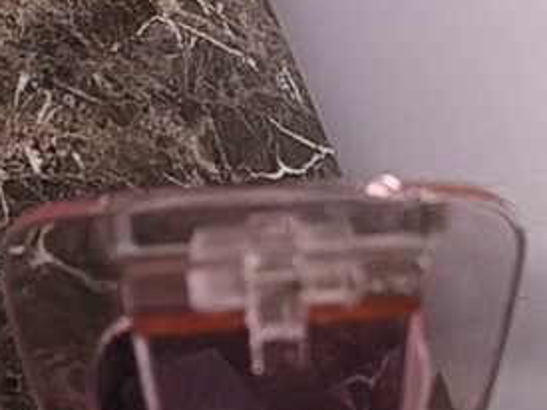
point [146, 48] depth estimate - 17.5 inches
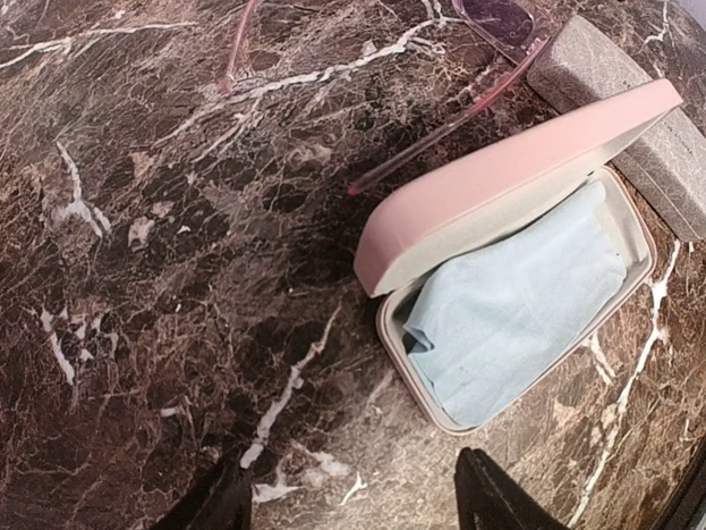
point [168, 77] depth estimate - 7.1 inches
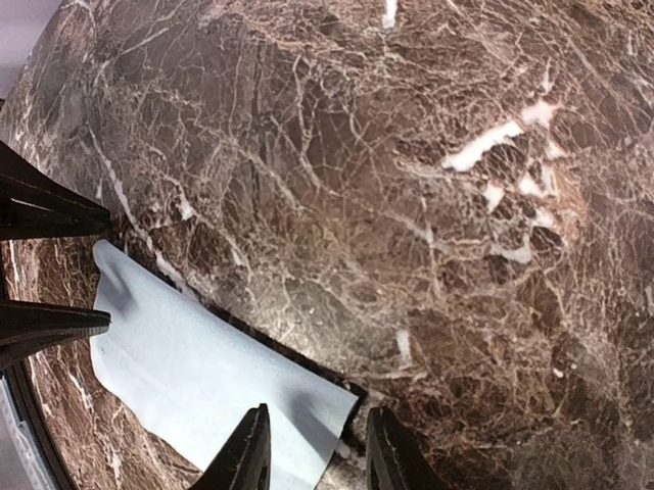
point [59, 139] depth estimate - 7.5 inches
